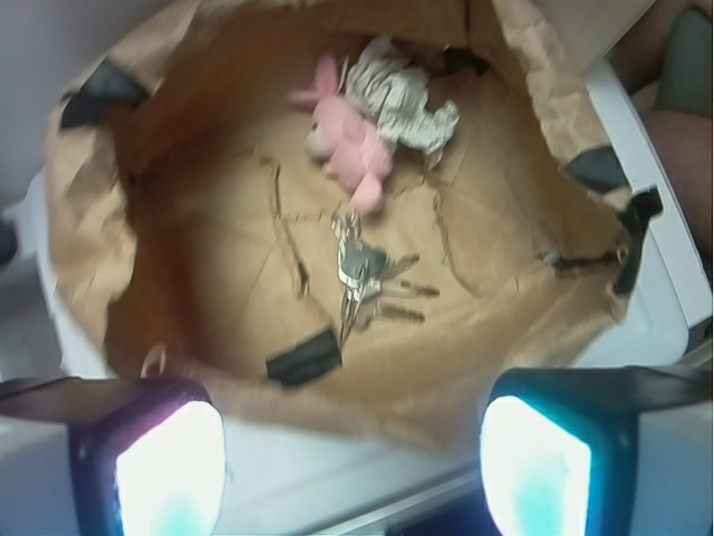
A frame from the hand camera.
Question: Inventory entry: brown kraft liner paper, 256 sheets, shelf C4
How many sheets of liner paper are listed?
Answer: The entry lists 256 sheets of liner paper.

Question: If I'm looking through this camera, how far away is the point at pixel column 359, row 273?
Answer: 0.243 m.

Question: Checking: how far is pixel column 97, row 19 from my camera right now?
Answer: 0.183 m.

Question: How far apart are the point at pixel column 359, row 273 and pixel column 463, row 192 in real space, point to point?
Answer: 0.090 m.

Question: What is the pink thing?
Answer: A toy animal with long ears

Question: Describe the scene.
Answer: A wide, open container lined with crumpled brown paper sits on a white surface, with pieces of black tape or clips around its rim. Inside are a pink toy animal, a crumpled whitish bundle, a small metallic item with several prongs and a small black object. Two dark gripper fingers with bright glowing faces show at the bottom corners.

